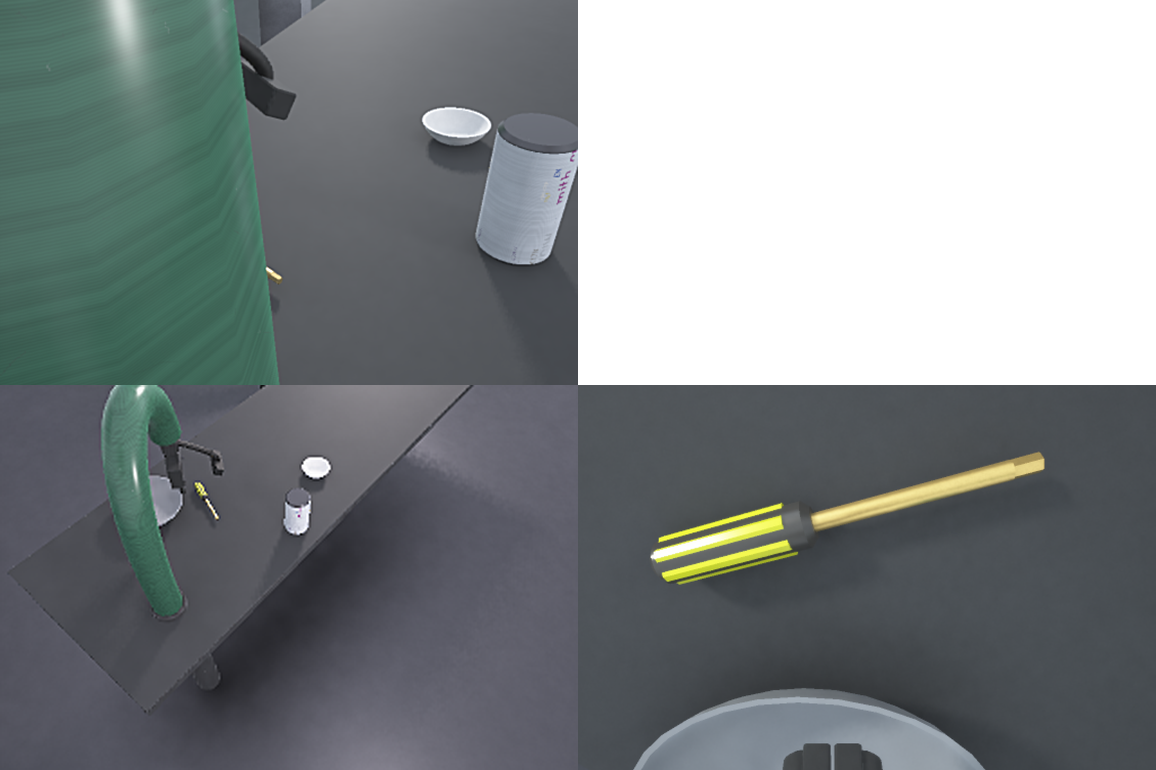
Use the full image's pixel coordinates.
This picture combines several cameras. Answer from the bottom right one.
**Question:** In the end effector's frame, what is the left/right and up/down move toward the screwdriver at pixel (803, 525)? Round it.
**Answer:** left: 0.01 metres, up: 0.06 metres

**Question:** How much further along its pointing direction must the tool tip go to reach the level of the bowl at pixel (757, 740)? Round it.
**Answer:** 0.07 metres

**Question:** What is the remaining forward travel for the fingers to reach the screwdriver at pixel (803, 525)? Round it.
**Answer:** 0.05 metres

